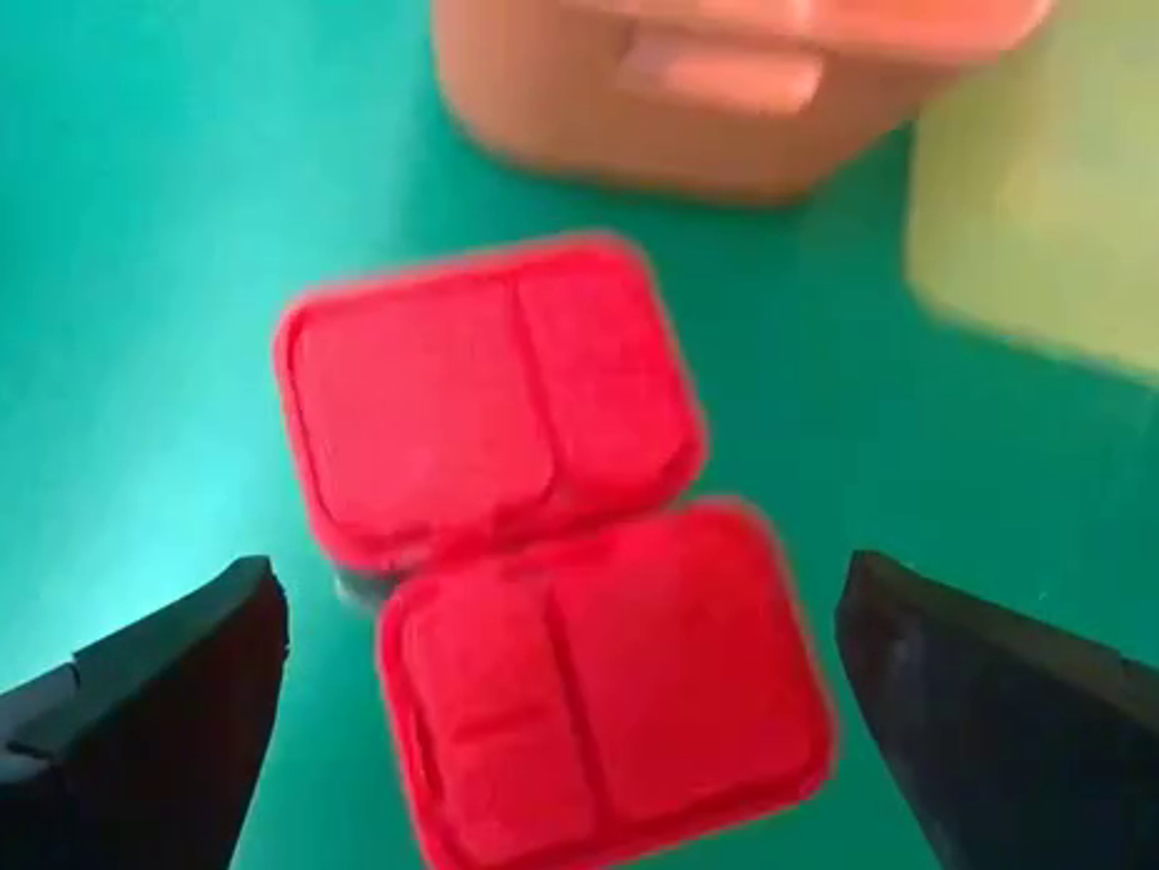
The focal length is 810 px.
> From this photo, how wide is the red lid seen at (615, 726) (centimeters)?
6.6 centimeters
> Estimate depth: the red lid seen at (615, 726). Use centimeters.
12.2 centimeters
